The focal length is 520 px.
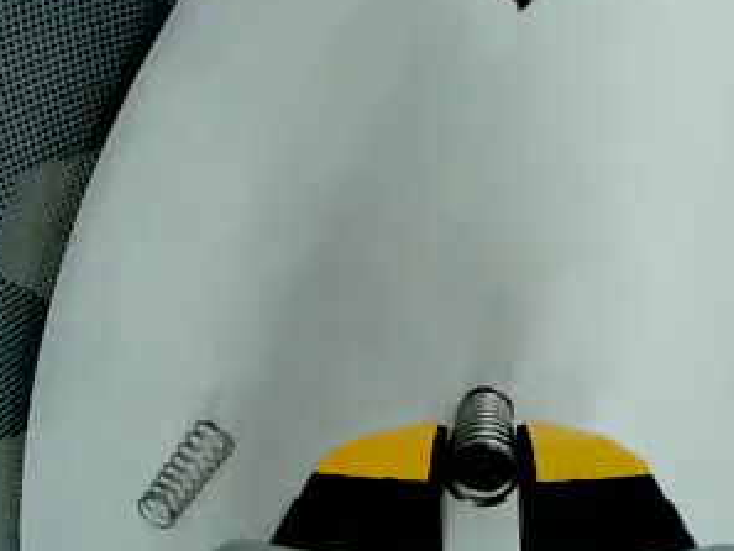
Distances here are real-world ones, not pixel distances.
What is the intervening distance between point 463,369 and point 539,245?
46mm

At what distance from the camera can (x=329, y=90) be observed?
17.6cm

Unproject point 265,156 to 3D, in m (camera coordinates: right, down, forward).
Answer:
(-0.037, -0.040, 0.180)

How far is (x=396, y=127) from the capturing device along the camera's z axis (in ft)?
0.554

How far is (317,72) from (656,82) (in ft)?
0.395

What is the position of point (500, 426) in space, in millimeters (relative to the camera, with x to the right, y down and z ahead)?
(31, 37, 121)

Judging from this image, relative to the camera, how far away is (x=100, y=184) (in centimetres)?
19.8

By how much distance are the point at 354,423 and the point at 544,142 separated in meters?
0.111

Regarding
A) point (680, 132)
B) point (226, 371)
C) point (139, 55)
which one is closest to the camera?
point (680, 132)

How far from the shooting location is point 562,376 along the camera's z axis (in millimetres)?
152

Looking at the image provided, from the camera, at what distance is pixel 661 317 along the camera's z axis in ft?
0.477

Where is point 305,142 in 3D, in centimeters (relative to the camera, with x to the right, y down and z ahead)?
(-2.2, -4.5, 17.6)

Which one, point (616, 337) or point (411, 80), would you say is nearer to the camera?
point (616, 337)

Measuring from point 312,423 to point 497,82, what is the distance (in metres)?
0.130

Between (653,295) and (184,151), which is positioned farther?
(184,151)

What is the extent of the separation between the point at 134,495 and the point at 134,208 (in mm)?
115

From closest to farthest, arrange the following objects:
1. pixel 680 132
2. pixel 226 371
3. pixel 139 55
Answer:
pixel 680 132, pixel 226 371, pixel 139 55

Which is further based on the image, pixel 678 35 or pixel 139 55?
pixel 139 55

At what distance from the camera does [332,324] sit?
17.0 centimetres

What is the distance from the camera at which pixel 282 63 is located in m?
0.181

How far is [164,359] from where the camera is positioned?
18.5cm

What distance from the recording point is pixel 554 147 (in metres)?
0.156

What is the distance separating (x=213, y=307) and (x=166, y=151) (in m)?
0.063
